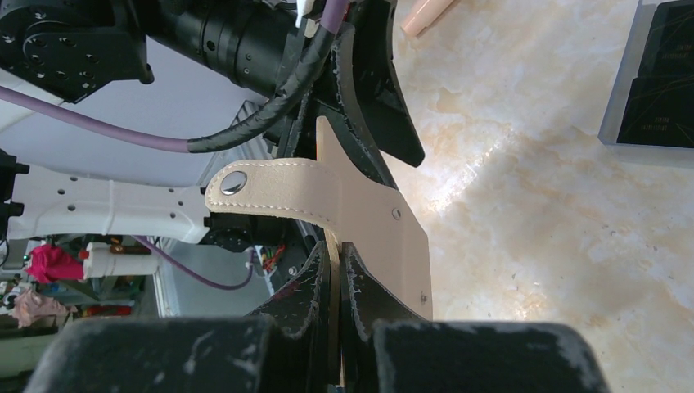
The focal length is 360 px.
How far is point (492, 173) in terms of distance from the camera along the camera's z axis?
1.188ft

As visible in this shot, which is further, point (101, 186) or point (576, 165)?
point (101, 186)

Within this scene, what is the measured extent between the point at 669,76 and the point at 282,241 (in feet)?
1.618

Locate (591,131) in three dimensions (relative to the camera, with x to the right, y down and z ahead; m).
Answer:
(0.213, -0.059, 0.305)

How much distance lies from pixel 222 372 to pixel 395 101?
247 mm

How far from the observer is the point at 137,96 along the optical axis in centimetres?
64.5

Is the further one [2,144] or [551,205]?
[2,144]

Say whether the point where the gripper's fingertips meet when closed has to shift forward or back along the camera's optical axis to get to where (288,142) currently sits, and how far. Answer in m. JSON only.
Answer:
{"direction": "forward", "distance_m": 0.054}

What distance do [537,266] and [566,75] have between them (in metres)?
0.178

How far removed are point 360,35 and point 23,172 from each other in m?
0.369

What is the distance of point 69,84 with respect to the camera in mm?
218

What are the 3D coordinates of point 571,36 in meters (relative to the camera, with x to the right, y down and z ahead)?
(0.208, -0.151, 0.325)

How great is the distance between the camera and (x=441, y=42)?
424 millimetres

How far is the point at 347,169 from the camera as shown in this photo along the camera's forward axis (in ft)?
0.500

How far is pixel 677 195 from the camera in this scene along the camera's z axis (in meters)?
0.261

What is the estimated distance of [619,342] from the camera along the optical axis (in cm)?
27.4

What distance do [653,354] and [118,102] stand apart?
0.802 m

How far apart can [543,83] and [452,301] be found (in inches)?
9.26

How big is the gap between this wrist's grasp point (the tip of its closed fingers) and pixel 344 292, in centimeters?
5.5

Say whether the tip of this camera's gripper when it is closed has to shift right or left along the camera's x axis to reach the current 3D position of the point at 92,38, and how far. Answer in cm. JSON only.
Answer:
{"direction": "left", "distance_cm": 13.8}

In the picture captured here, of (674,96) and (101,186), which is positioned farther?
(101,186)

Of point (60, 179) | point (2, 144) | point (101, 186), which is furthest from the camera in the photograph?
point (2, 144)

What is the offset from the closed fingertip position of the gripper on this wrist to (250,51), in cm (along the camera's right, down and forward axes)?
(-5.5, -10.9, 6.3)

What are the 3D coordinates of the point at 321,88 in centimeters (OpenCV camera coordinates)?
(-1.4, -5.9, 18.8)

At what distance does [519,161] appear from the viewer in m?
0.345

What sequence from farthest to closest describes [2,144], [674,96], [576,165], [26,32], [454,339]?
[2,144]
[576,165]
[674,96]
[26,32]
[454,339]

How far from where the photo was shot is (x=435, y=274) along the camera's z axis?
39.2cm
